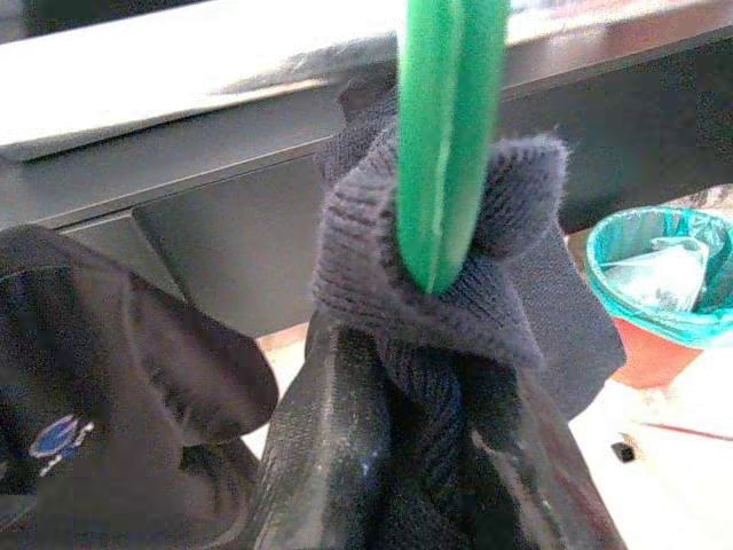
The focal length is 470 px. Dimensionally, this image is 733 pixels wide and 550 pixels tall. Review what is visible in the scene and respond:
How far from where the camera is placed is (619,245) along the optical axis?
808 mm

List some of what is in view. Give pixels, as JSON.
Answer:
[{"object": "green hanger", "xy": [446, 138]}]

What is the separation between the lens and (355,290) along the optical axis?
6.2cm

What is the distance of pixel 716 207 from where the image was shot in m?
0.868

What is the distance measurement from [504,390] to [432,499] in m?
0.017

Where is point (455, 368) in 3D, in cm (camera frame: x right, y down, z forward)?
(1.2, 1.3, 6.6)

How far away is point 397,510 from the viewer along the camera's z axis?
62 mm

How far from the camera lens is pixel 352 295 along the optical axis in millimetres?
63

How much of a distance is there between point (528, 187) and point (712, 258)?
2.934 feet

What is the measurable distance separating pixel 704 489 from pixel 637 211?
0.475m

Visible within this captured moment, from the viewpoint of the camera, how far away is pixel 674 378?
2.890ft

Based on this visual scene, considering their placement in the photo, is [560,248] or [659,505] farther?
[659,505]

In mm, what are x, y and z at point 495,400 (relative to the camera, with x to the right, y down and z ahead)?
(16, 17, 62)

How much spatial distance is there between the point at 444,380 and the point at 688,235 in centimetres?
91.9

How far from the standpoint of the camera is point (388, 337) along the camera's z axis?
64 mm

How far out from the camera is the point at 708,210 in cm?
87.4

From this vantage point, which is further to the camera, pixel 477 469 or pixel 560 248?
pixel 560 248
